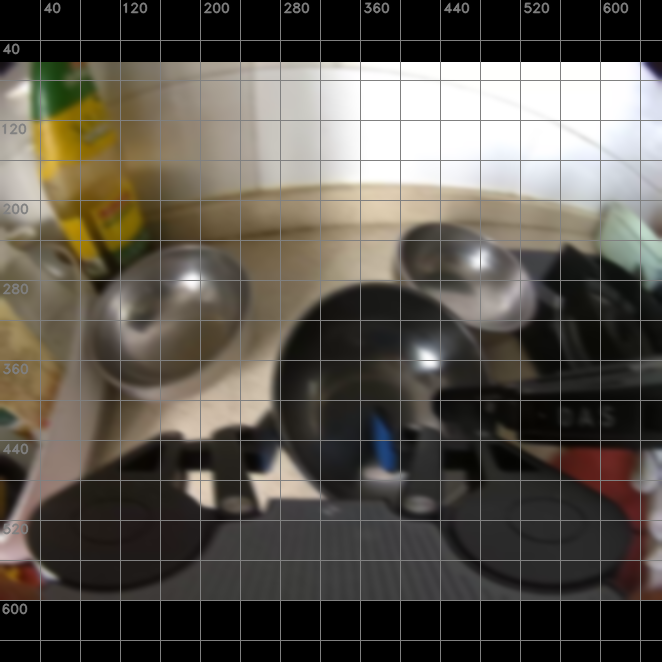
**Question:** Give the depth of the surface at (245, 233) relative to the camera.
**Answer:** 0.293m

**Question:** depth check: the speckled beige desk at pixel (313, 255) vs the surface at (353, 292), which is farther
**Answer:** the speckled beige desk at pixel (313, 255)

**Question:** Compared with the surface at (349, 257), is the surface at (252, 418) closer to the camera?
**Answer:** yes

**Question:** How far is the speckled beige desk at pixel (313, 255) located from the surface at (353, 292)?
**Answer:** 0.148m

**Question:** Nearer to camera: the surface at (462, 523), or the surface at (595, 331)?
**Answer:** the surface at (462, 523)

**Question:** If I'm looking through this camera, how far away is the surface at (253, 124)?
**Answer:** 0.216m

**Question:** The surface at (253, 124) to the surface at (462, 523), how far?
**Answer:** 0.295m

